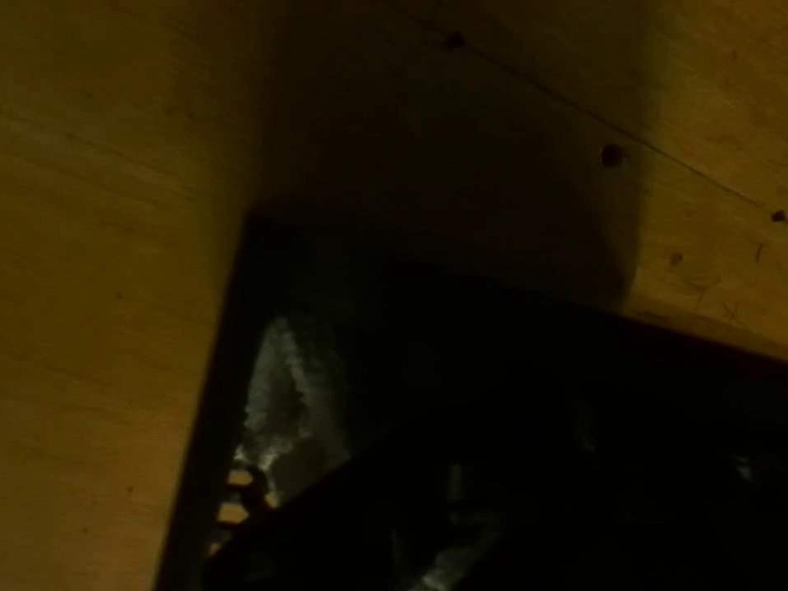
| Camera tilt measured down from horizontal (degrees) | 77 |
